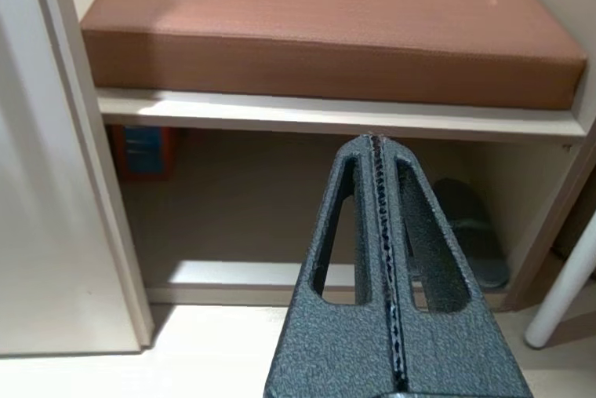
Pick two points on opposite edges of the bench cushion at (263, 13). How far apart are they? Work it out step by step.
True span: about 66.6 cm
Opposite edges: (93, 4), (563, 29)
Span in pixels = sqrt((563 - 93)^2 + (29 - 4)^2) = 471 px
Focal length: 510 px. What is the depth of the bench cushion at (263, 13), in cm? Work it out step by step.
Distance = focal length * true span / span in pixels = 510 * 66.6 / 471 = 72.1 cm
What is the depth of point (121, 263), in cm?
70.9
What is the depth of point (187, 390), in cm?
81.5
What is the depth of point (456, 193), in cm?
106.2
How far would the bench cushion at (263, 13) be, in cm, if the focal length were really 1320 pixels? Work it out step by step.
Distance = focal length * true span / span in pixels = 1320 * 66.6 / 471 = 186.6 cm
